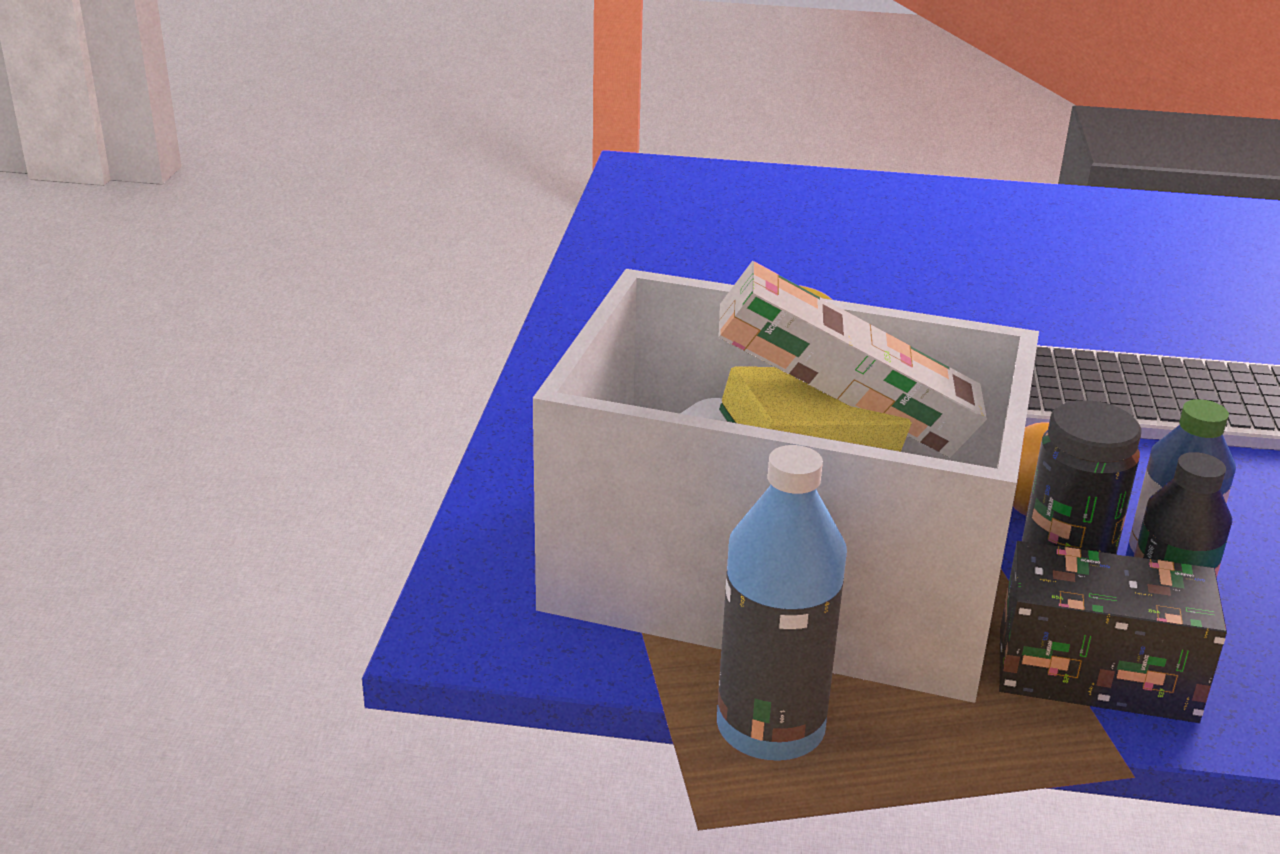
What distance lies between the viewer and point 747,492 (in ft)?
3.020

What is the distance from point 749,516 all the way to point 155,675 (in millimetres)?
1614

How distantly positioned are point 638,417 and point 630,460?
3.3cm

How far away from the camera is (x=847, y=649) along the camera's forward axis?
959mm

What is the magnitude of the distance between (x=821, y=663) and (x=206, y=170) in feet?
11.127

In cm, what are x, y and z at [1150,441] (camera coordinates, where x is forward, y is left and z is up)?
(123.1, -42.5, -1.2)

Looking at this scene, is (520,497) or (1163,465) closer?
(1163,465)

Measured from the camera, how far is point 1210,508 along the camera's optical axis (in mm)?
968

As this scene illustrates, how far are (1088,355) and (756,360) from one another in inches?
15.41

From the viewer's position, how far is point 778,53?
4.900 meters

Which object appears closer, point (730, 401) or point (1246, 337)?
point (730, 401)

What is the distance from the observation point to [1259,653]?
1000mm

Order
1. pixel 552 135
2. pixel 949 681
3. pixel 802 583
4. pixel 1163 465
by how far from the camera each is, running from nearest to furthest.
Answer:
1. pixel 802 583
2. pixel 949 681
3. pixel 1163 465
4. pixel 552 135

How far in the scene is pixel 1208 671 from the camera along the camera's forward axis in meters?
0.917

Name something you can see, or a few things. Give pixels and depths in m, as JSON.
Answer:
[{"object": "jar", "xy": [1084, 477], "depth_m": 0.964}, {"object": "box", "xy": [1111, 631], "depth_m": 0.917}]

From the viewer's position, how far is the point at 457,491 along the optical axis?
3.750ft

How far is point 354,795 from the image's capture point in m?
2.022

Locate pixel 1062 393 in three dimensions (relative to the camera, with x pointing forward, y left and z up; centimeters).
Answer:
(126.8, -36.2, 2.9)
